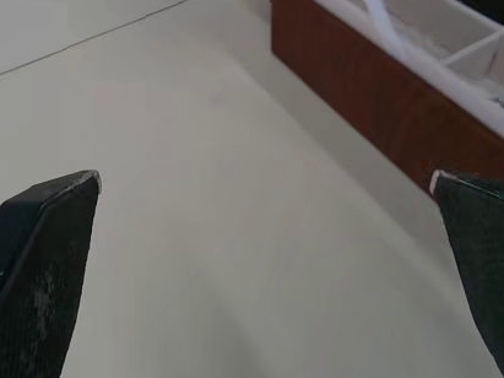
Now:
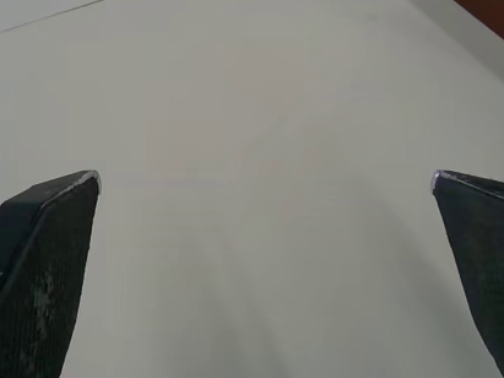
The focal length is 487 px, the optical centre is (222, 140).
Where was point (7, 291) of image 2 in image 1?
on the gripper
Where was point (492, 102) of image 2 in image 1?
[326, 186]
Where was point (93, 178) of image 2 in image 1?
on the gripper
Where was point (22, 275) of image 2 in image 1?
on the gripper
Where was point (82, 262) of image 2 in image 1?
on the gripper
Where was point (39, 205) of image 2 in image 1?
on the gripper
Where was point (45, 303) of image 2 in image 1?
on the gripper
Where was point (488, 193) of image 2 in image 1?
on the gripper
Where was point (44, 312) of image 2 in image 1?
on the gripper
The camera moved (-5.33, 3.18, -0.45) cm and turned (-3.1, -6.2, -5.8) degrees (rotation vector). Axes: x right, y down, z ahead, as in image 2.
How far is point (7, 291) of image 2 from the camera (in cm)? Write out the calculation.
In image 1: it moves with the camera, so can't triangulate
Estimated depth: about 6.1 cm
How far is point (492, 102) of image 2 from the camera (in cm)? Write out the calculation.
In image 1: (326, 186)
Lens distortion: small
Corrected for the turn = (326, 186) rotated by (3.1, 6.2, 5.8) degrees = (378, 174)
Disparity in x = 378 - 492 = -114 px
Pixels from centre = 378 - 222 = 156 px
Depth = (focal length * move right - pixels from centre * move ahead) / disparity = (487 * (-5.33) - 156 * (-0.45)) / (-114) = (-2595.71 - (-70.2)) / (-114) = -2525.51 / (-114) = 22.2 cm
